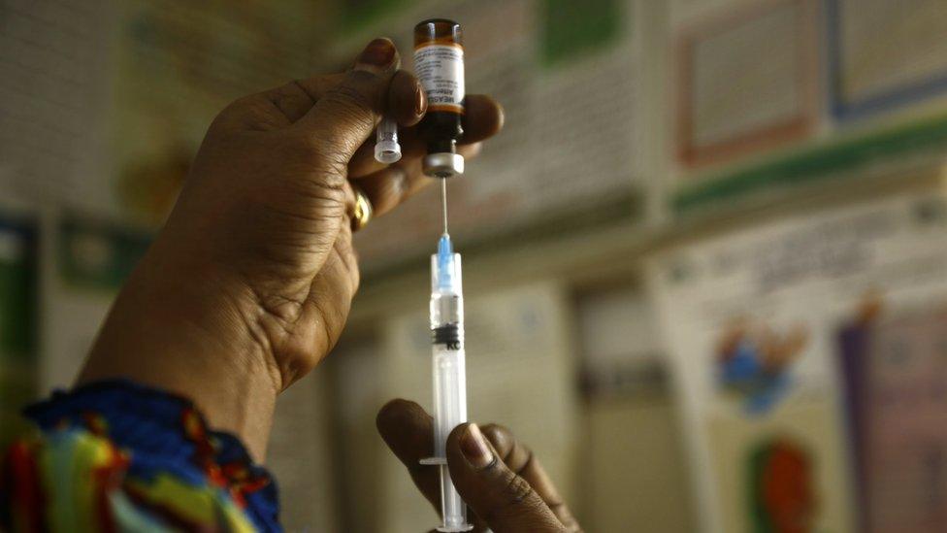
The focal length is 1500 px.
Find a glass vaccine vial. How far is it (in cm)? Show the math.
Location: (441, 92)
Edge pixels: (438, 18), (443, 176)
Size in the image = √((443 - 438)² + (176 - 18)²) = 158 px
Real size ≈ 4.8 cm
Distance = focal length · real size / size in the image = 1500 · 4.8 / 158 = 45.6 cm
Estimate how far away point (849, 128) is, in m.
0.656
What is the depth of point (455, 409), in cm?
44.6
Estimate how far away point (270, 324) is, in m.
0.416
